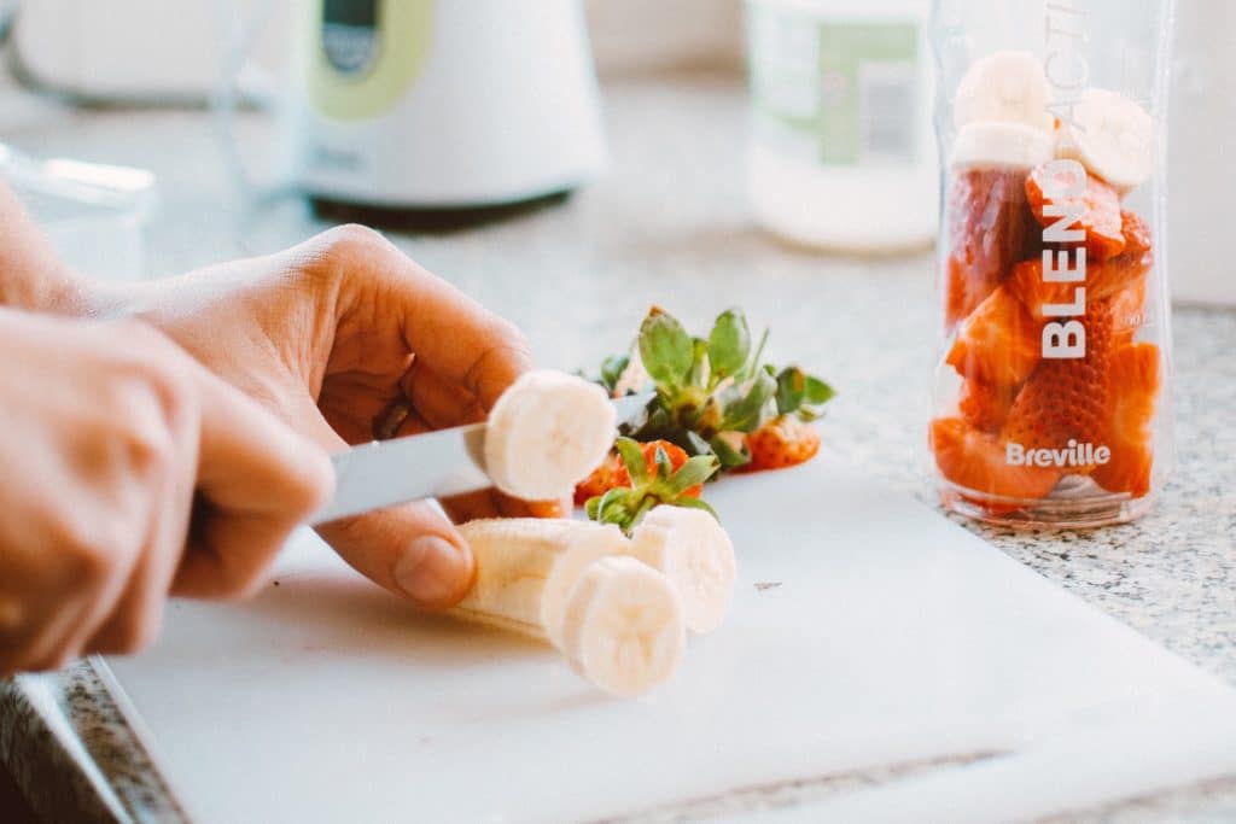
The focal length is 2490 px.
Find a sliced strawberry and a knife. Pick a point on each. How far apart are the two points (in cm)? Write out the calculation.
Sliced strawberry: at (1067, 393), depth ~ 68.6 cm
Knife: at (420, 467), depth ~ 61.5 cm
Offset across the image ~ 17.4 cm
Depth offset = 68.6 - 61.5 = 7.1 cm
Total distance = sqrt(offset across the image**2 + depth offset**2) = sqrt(17.4**2 + 7.1**2) = 18.8 cm
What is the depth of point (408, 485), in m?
0.61
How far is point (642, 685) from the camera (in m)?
0.61
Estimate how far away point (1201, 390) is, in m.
0.83
